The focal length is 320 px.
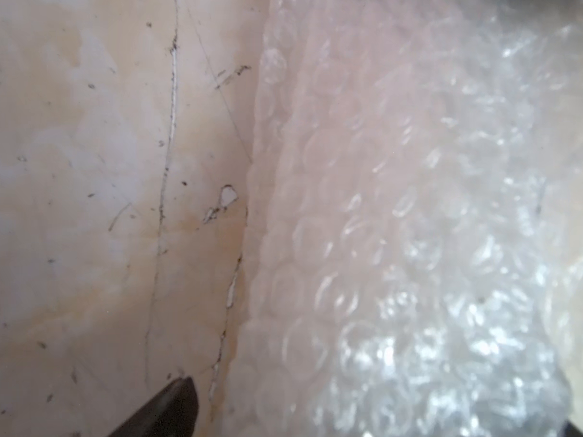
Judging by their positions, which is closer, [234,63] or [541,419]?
[541,419]

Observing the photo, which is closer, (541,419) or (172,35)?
(541,419)

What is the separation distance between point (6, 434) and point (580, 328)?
21.8cm

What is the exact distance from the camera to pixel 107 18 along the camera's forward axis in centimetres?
12.8

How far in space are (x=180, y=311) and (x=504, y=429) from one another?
0.330 feet

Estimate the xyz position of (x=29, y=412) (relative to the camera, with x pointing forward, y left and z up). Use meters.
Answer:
(0.110, 0.077, -0.054)

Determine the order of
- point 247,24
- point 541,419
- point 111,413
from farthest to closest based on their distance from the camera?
point 247,24 > point 111,413 > point 541,419

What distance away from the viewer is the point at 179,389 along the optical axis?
0.095m

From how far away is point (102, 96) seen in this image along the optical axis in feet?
0.408

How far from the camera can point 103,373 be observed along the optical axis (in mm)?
113

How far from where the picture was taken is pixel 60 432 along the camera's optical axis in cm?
11.0

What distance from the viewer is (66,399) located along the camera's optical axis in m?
0.112

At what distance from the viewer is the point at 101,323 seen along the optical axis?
11.5 centimetres

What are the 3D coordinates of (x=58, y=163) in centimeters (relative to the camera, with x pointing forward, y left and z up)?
(12.0, 7.6, 1.7)

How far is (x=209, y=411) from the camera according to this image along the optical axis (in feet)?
0.377

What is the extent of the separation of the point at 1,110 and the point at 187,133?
56mm

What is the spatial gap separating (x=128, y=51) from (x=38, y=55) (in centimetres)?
2.8
